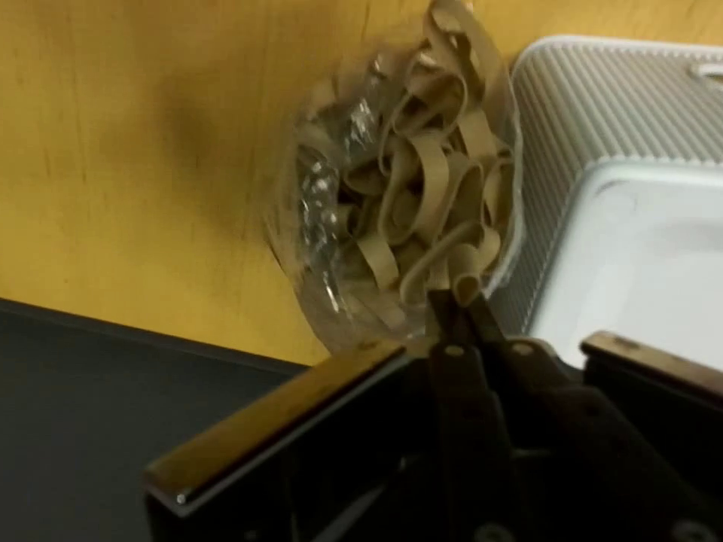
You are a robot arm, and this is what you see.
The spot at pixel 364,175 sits 0.273 m from the camera.
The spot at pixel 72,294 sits 0.550 m from the camera.
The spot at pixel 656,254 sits 0.256 m from the camera.
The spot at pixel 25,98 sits 0.426 m from the camera.
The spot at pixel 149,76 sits 0.400 m from the camera.
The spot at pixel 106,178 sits 0.460 m from the camera.
